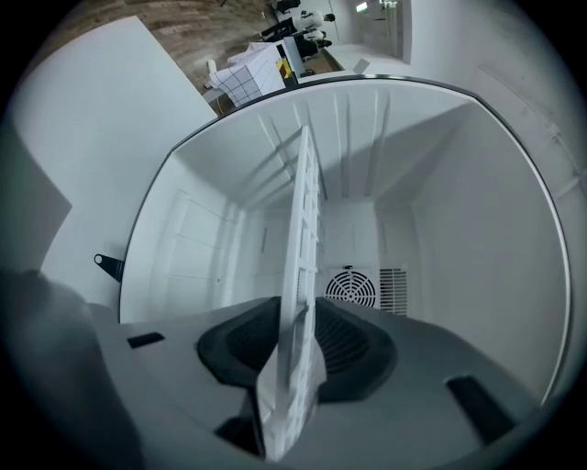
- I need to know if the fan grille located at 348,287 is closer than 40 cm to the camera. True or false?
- true
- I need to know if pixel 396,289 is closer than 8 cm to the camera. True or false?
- false
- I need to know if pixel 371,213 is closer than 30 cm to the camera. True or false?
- true
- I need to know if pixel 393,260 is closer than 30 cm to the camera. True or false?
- true
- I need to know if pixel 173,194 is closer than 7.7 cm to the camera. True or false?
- false
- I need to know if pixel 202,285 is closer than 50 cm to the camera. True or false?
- true
